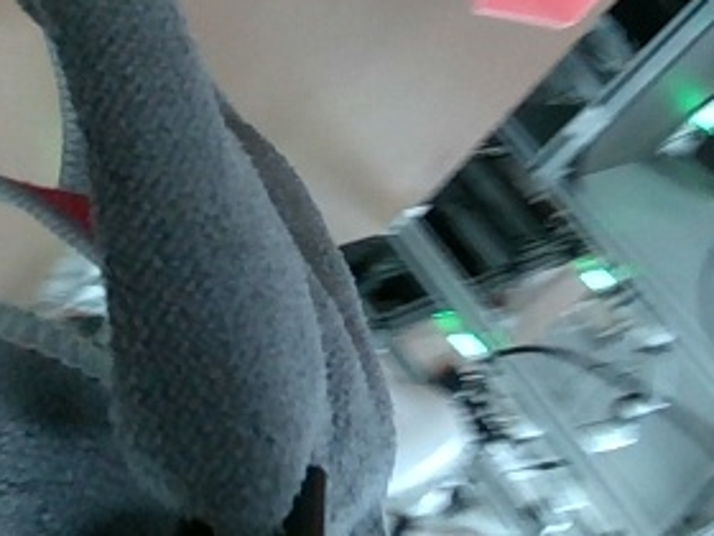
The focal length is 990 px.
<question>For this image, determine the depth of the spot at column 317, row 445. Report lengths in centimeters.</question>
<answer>15.0</answer>
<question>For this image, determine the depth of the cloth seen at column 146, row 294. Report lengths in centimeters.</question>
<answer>14.1</answer>
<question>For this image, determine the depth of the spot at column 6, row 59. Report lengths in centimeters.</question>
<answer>70.1</answer>
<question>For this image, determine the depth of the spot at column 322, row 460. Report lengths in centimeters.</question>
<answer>15.5</answer>
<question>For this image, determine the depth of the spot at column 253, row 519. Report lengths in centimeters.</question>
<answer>13.8</answer>
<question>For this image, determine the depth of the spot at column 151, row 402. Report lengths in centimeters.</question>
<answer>13.9</answer>
